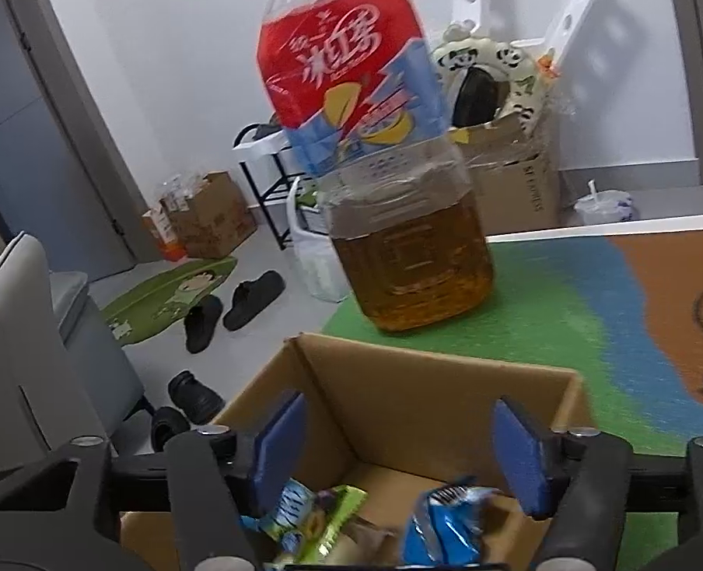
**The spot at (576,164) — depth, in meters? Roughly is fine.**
Roughly 1.84 m.

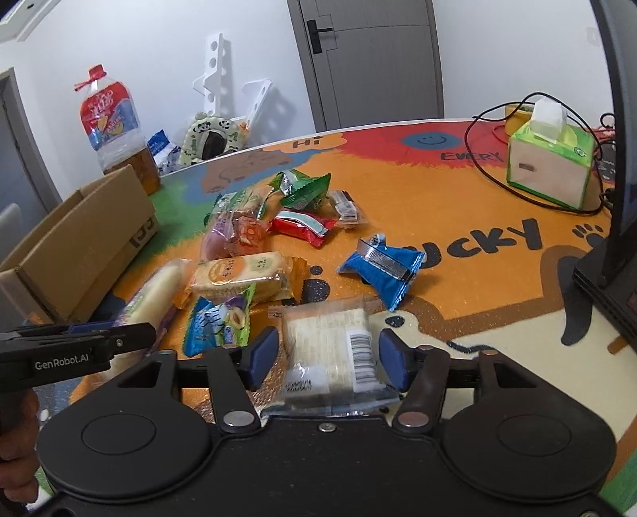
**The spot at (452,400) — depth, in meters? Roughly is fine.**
Roughly 0.13 m.

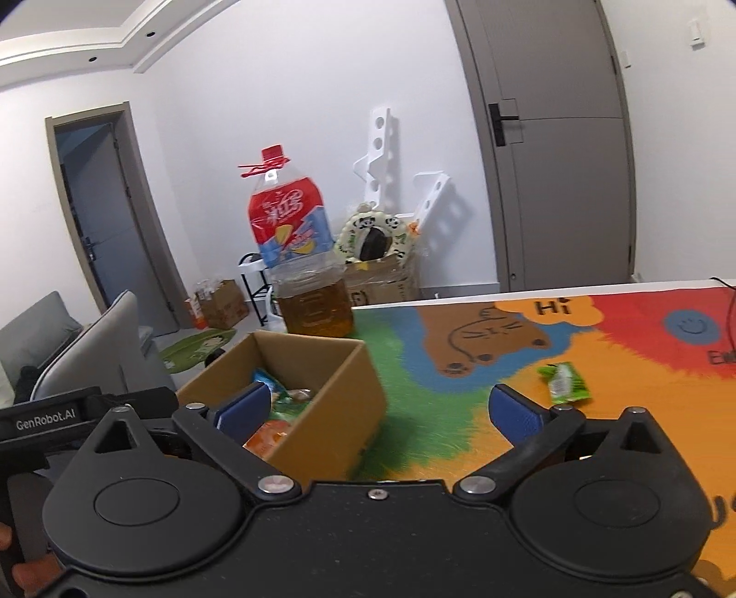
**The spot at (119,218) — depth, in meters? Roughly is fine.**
Roughly 2.22 m.

